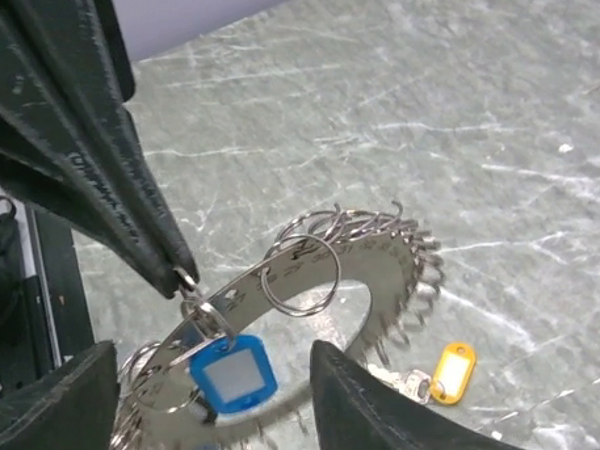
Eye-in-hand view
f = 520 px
Q: Between the yellow tag at pixel 458,360 and the blue key tag at pixel 218,379, which is further from where the shot was taken?
Options: the yellow tag | the blue key tag
A: the yellow tag
Q: need width of the yellow tag at pixel 458,360
No need to be exact.
A: 2 centimeters
